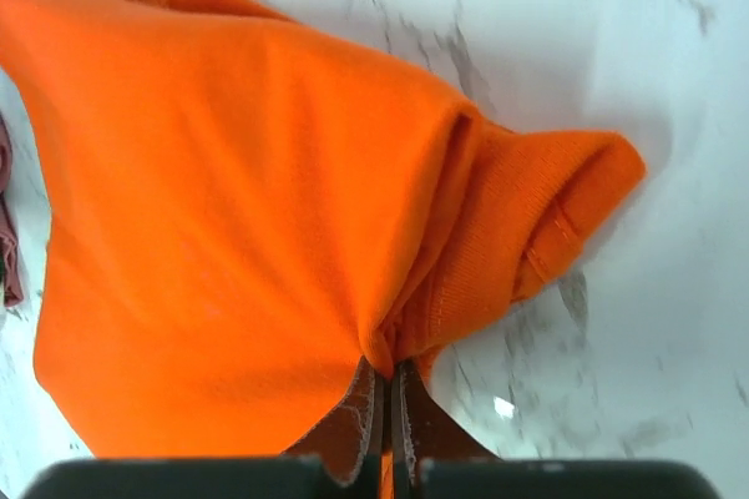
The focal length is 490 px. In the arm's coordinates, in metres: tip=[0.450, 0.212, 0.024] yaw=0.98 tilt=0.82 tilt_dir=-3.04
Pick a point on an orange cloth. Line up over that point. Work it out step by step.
Orange cloth: at (283, 205)
Spot straight below the gripper: (410, 357)
Offset right in the picture: about -0.029 m
Offset up in the picture: about 0.049 m
Picture right, in the arm's axes = (cos(yaw), sin(yaw)) = (cos(0.98), sin(0.98)) = (0.557, 0.830)
Picture up, in the arm's axes = (-sin(yaw), cos(yaw)) = (-0.830, 0.557)
Move = offset right * picture right + offset up * picture up = -0.029 * (0.557, 0.830) + 0.049 * (-0.830, 0.557) = (-0.057, 0.003) m
New position = tip + move = (0.450, 0.212) + (-0.057, 0.003) = (0.393, 0.215) m
Distance to move = sqrt((-0.057)^2 + 0.003^2) = 0.057 m
Lined up to begin with (within 0.02 m)? 0.057 >= 0.02, so no
